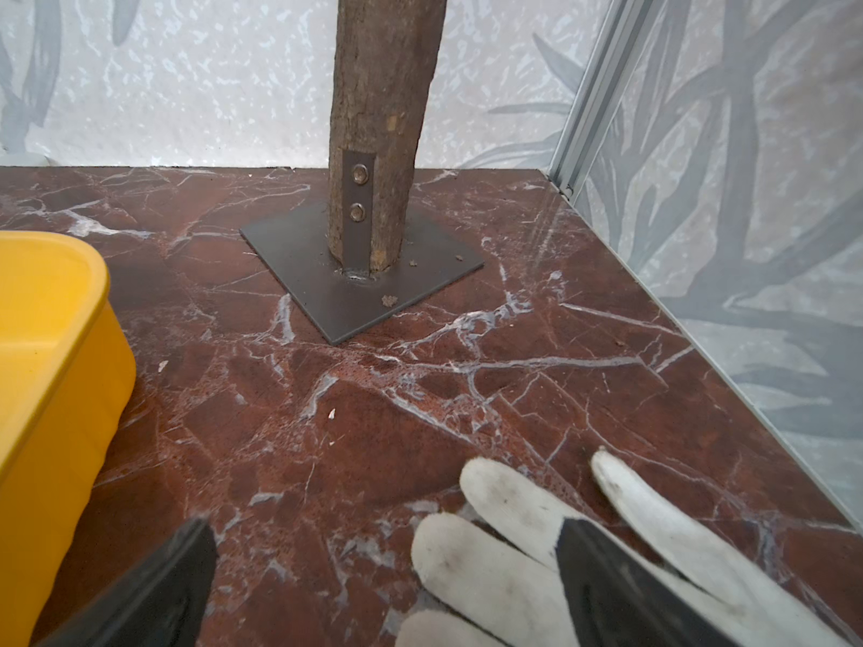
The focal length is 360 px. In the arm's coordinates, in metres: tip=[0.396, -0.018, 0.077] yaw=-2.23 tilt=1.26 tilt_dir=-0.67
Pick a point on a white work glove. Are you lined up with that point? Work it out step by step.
White work glove: pixel (502, 585)
Going straight down, the gripper lands at: (378, 596)
Offset right in the image ≈ 0.049 m
Offset up in the image ≈ 0.002 m
Image right, in the arm's axes = (cos(yaw), sin(yaw)) = (cos(-2.23), sin(-2.23)) = (-0.612, -0.790)
Image up, in the arm's axes = (-sin(yaw), cos(yaw)) = (0.790, -0.612)
Move = offset right × image right + offset up × image up = 0.049 × (-0.612, -0.790) + 0.002 × (0.790, -0.612) = (-0.028, -0.040) m
New position = tip + move = (0.396, -0.018) + (-0.028, -0.040) = (0.368, -0.058) m
Distance to move = √((-0.028)² + (-0.040)²) = 0.049 m
Lined up (within 0.02 m)? 0.049 ≥ 0.02, so no
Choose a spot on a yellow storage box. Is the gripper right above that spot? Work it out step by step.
Yellow storage box: pixel (6, 358)
Going straight down, the gripper lands at: (378, 596)
Offset right in the image ≈ -0.211 m
Offset up in the image ≈ 0.096 m
Image right, in the arm's axes = (cos(yaw), sin(yaw)) = (cos(-2.23), sin(-2.23)) = (-0.612, -0.790)
Image up, in the arm's axes = (-sin(yaw), cos(yaw)) = (0.790, -0.612)
Move = offset right × image right + offset up × image up = -0.211 × (-0.612, -0.790) + 0.096 × (0.790, -0.612) = (0.205, 0.108) m
New position = tip + move = (0.396, -0.018) + (0.205, 0.108) = (0.601, 0.090) m
Distance to move = √(0.205² + 0.108²) = 0.232 m
Lined up (within 0.02 m)? 0.232 ≥ 0.02, so no
